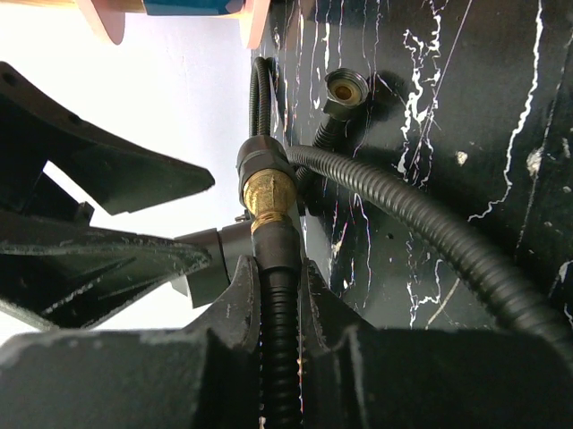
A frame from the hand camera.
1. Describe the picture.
A black gripper is at a ribbed black hose with a brass-coloured fitting, above a dark surface with white veins, with more hose lying nearby.
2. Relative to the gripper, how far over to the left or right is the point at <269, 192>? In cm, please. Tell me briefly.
From here, 0.8 centimeters left.
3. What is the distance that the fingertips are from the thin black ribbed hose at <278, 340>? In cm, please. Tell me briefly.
About 4.4 centimeters from the thin black ribbed hose at <278, 340>.
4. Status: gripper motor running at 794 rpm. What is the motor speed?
The gripper motor is running at 794 rpm.
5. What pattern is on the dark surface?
It has jagged white veins and small specks, like marble.
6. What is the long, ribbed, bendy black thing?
A flexible hose.
